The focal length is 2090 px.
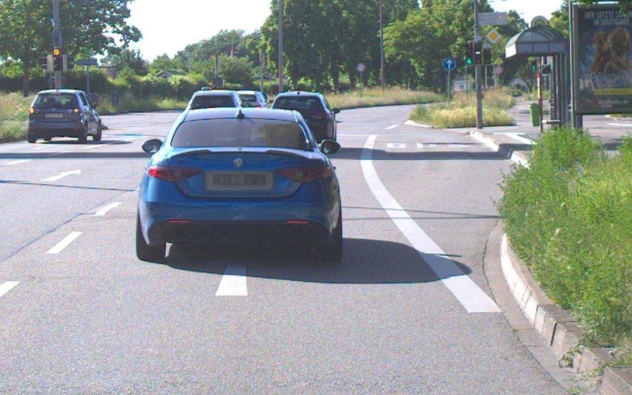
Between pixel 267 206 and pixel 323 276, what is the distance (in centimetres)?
93

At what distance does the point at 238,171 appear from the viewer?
17.9 meters

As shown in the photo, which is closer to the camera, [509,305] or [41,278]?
[509,305]

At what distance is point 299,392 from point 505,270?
312 inches

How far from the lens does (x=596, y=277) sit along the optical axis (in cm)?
1371

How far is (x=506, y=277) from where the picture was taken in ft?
60.3

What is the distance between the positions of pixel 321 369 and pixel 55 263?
7.33 metres

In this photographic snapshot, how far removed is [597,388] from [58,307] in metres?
5.40

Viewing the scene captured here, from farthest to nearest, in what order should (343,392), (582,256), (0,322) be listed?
(582,256)
(0,322)
(343,392)

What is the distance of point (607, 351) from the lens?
38.8 feet

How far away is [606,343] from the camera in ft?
39.2

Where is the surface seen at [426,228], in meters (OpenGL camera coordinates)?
(1.30, -0.36, -24.78)

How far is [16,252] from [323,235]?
4.29 metres

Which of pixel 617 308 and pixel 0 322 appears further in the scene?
pixel 0 322

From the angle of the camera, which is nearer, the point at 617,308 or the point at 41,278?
the point at 617,308

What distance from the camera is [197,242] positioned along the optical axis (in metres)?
18.0

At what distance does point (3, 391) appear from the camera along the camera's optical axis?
11.1m

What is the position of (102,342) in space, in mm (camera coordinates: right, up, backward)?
(-1368, -927, -13409)

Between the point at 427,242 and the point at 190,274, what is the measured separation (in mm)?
4381

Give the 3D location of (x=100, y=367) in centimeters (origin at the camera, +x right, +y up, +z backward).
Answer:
(-126, -99, -1224)

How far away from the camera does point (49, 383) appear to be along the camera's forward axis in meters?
11.6

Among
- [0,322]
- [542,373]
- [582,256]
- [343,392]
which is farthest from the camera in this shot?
[582,256]

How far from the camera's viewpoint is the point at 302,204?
17930 millimetres
